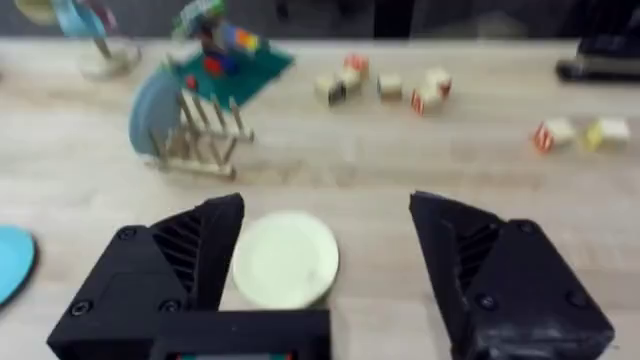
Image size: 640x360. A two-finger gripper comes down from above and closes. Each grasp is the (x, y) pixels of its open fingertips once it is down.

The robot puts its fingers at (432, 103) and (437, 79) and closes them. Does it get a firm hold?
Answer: No

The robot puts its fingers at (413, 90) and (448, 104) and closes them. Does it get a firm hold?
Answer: Yes

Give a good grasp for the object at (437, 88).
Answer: [[412, 84], [449, 111]]

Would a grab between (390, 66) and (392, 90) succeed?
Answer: No

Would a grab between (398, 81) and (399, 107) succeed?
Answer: Yes

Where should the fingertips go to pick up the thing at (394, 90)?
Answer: [[364, 94], [410, 88]]

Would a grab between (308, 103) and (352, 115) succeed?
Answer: No

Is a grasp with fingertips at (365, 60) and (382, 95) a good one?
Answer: No

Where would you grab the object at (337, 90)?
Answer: [[337, 63], [377, 82]]

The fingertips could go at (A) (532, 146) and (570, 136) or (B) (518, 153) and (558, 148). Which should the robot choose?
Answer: A

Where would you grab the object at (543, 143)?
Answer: [[530, 149], [579, 142]]

